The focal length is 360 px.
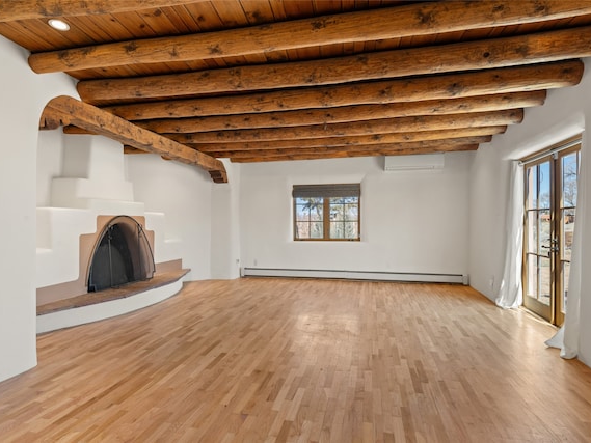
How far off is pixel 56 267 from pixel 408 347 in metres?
3.94

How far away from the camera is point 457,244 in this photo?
7008 mm

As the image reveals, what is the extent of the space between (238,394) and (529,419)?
1.84 metres

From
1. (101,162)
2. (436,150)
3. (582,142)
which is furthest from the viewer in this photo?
(436,150)

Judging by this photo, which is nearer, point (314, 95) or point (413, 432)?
point (413, 432)

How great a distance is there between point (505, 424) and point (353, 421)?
89 centimetres

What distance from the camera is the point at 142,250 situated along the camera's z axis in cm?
562

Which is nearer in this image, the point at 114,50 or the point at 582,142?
the point at 114,50

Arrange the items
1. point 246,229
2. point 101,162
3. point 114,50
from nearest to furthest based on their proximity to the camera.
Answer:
point 114,50 < point 101,162 < point 246,229

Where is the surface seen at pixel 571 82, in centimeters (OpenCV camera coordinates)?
(243, -122, 324)

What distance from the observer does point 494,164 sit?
222 inches

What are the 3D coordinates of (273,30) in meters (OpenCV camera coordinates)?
(-0.16, -1.35, 2.55)

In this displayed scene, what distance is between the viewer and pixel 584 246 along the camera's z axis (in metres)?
3.18

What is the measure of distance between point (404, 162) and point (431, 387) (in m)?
5.03

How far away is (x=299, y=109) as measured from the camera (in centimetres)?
434

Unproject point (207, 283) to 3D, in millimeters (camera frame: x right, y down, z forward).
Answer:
(-1721, 1211, 6966)

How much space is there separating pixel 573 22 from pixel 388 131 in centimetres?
231

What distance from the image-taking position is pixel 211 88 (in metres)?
3.41

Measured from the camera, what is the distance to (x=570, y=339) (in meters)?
3.27

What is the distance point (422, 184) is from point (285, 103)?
4157 millimetres

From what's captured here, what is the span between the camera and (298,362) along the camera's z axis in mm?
3096

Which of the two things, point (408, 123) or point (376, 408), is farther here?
point (408, 123)

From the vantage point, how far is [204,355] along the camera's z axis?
3.25 m
